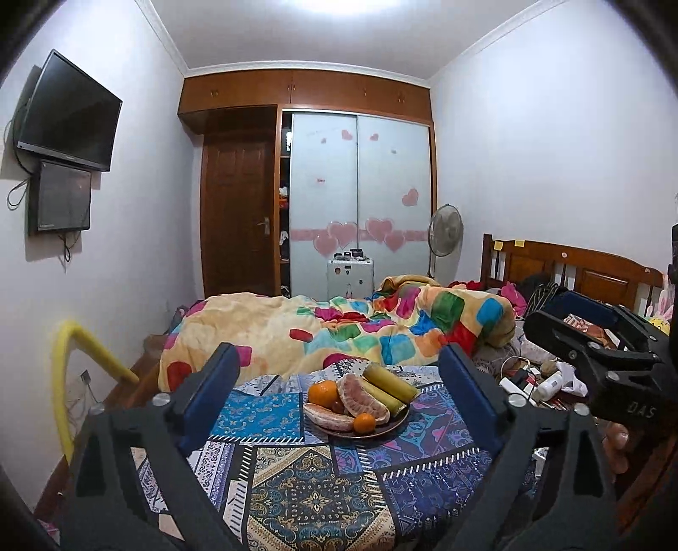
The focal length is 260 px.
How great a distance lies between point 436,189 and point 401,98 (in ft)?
3.362

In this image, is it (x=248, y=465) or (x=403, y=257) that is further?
(x=403, y=257)

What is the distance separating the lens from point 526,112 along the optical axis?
1096 millimetres

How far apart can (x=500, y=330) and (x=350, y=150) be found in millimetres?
1984

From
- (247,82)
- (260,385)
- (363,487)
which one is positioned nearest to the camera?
(363,487)

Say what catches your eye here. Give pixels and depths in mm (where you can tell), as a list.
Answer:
- standing fan [445, 229]: 1920 mm
- dark round plate [382, 429]: 372 mm
- sliding wardrobe doors [360, 199]: 2288 mm
- large orange [323, 392]: 432 mm
- wooden headboard [571, 263]
- smaller screen [64, 197]

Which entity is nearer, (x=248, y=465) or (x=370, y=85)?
(x=248, y=465)

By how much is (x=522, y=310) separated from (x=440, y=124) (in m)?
1.940

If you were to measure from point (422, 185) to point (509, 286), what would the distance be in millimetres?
1367

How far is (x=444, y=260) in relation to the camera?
2277mm

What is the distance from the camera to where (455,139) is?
1943mm

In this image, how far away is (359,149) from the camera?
2207mm

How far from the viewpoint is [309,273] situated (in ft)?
7.572

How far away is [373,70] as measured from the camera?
2017mm

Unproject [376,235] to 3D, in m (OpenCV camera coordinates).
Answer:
(0.331, -0.346, 2.357)

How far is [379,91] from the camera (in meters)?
2.100

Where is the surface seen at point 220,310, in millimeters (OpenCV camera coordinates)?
(-442, 137, 892)

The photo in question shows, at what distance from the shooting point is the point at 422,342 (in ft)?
2.670
